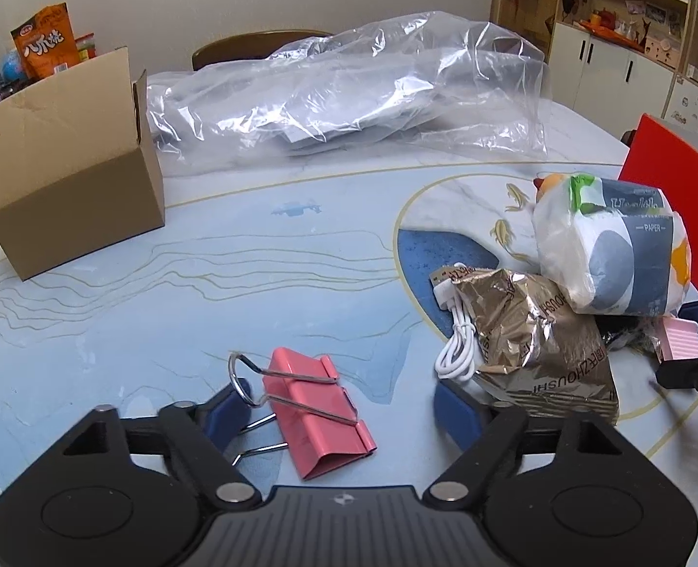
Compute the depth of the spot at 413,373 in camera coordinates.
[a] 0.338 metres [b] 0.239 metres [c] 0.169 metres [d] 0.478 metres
c
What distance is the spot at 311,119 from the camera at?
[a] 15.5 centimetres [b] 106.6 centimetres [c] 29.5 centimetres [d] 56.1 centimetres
c
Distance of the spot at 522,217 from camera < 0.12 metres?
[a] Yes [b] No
b
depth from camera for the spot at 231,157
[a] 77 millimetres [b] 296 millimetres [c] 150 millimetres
b
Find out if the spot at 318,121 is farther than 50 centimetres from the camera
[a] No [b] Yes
a
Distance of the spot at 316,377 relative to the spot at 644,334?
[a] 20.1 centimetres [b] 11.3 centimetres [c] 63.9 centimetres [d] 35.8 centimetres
a
